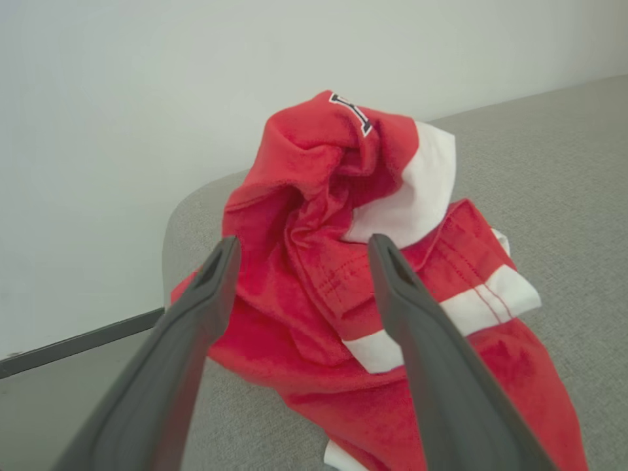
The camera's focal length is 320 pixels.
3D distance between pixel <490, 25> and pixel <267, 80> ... 337 millimetres
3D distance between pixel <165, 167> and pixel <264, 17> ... 234 millimetres
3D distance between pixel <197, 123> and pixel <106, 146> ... 121 millimetres
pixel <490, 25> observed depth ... 481 millimetres
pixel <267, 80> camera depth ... 423 millimetres
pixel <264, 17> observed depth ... 373 millimetres
